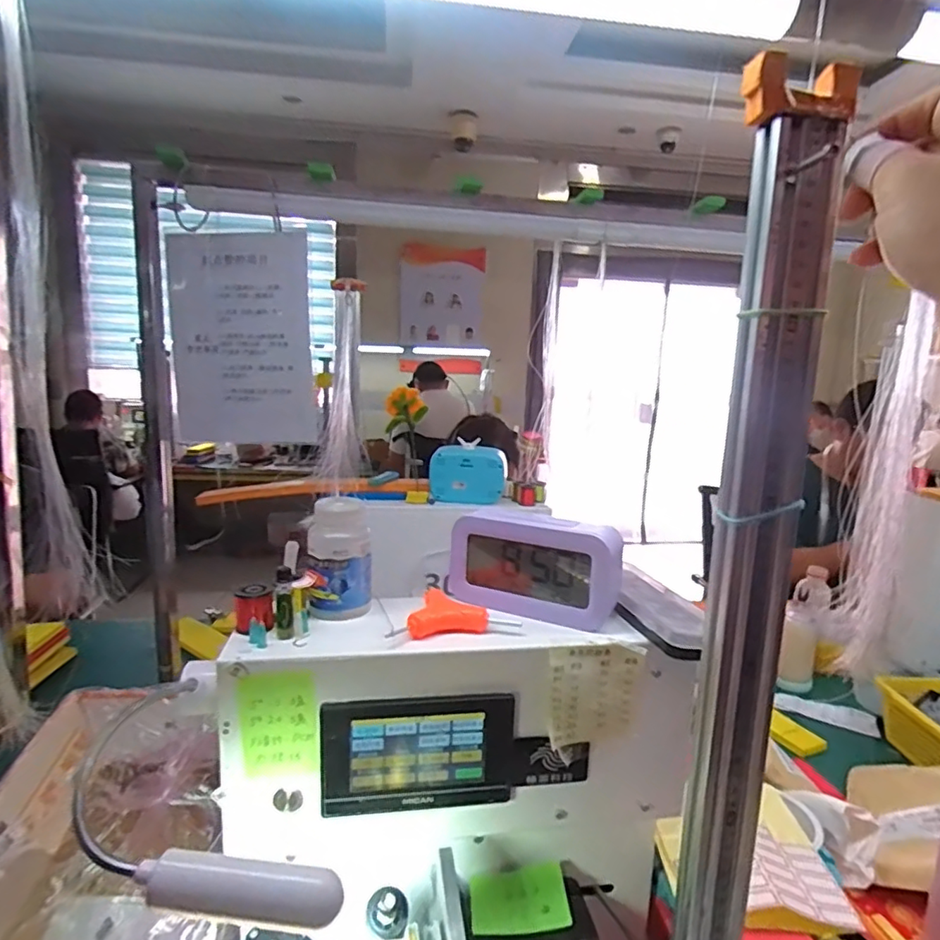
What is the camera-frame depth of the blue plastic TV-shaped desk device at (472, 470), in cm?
89.2
